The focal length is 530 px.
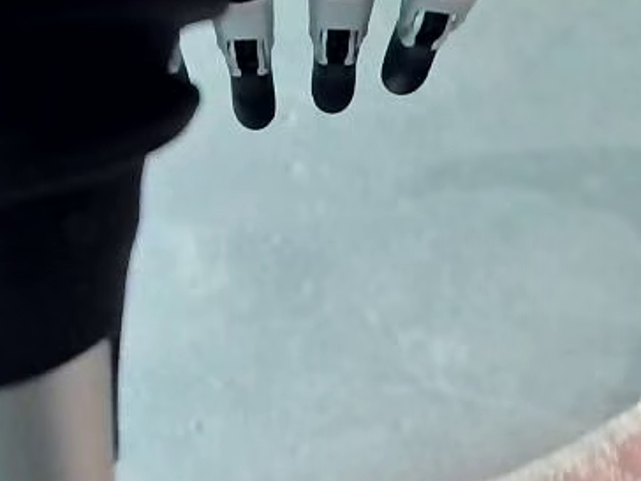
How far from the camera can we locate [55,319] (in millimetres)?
60

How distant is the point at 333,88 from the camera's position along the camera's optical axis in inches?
7.03

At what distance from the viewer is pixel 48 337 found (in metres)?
0.06

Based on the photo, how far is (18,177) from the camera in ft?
0.16

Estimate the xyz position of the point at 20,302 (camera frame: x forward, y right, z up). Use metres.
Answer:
(0.057, -0.033, -0.007)

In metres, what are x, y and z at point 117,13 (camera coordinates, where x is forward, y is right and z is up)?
(0.051, -0.020, 0.023)

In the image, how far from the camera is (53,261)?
5.7cm

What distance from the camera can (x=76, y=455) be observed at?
0.223 feet

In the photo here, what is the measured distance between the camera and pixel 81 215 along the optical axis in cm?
5.8

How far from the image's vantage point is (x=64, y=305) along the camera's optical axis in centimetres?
6.0

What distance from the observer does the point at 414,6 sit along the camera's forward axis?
0.454ft
